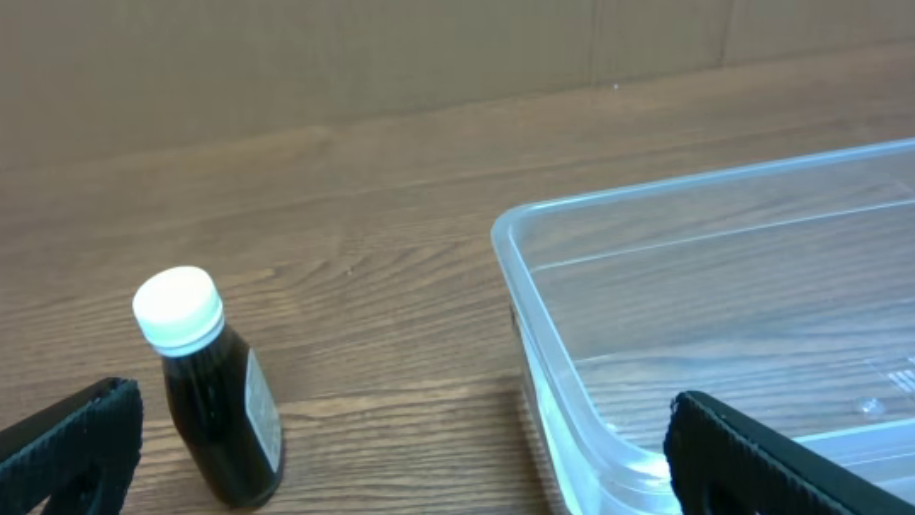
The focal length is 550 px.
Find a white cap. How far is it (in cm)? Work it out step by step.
Pixel: (175, 301)
Endpoints: (141, 330), (215, 293)
Size in the image = sqrt((215 - 141)**2 + (330 - 293)**2) = 83 px
Physical size ~ 2.9 cm
Depth = focal length * physical size / size in the image = 550 * 2.9 / 83 = 19.2 cm
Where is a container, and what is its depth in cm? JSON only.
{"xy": [737, 282], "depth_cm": 29.3}
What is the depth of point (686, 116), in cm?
51.5
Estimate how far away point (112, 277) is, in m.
0.41
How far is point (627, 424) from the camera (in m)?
0.26
